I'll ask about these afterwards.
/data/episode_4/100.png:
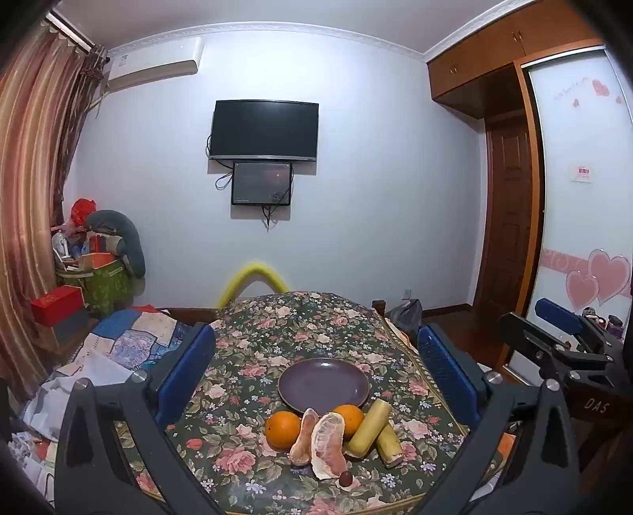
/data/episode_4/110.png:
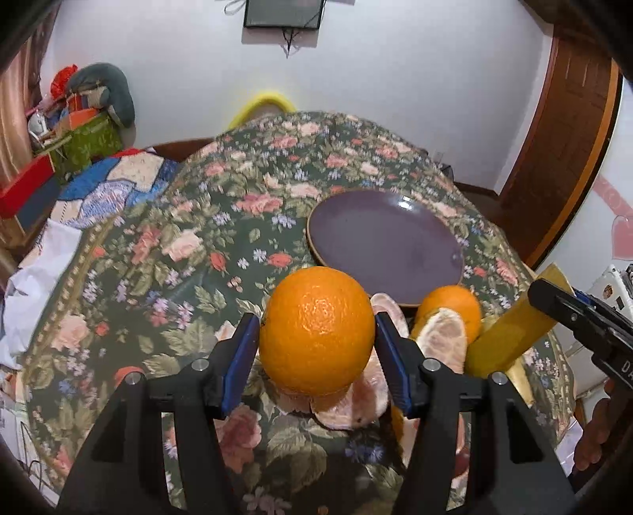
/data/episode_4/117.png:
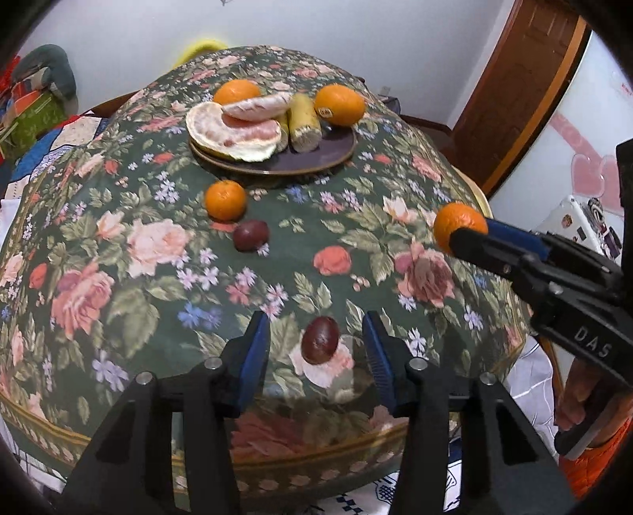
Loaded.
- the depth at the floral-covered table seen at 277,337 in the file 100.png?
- approx. 70.6 centimeters
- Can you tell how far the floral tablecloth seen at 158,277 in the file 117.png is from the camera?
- approx. 13.7 centimeters
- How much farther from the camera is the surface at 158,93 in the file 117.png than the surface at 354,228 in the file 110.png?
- 7.8 centimeters
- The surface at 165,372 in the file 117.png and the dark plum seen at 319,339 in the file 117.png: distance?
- approx. 8.8 centimeters
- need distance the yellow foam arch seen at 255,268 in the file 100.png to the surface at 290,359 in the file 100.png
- approx. 113.9 centimeters
